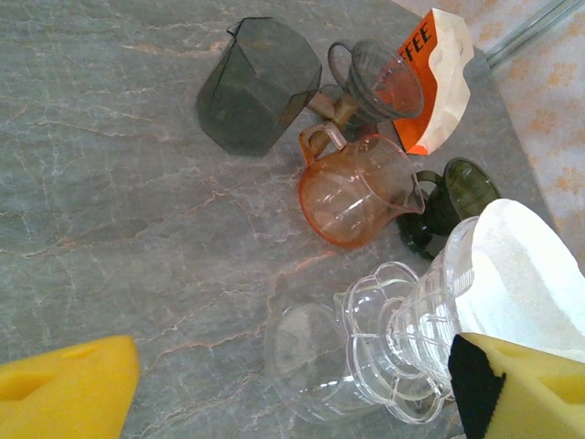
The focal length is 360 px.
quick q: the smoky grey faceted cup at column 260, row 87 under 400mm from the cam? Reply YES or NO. YES
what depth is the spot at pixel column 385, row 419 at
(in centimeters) About 33.1cm
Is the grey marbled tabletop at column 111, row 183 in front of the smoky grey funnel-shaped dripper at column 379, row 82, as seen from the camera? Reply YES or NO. YES
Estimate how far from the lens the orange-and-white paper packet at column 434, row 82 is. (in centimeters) About 43.9cm
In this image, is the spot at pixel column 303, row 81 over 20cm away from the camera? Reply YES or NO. YES
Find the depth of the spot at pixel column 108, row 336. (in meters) About 0.246m
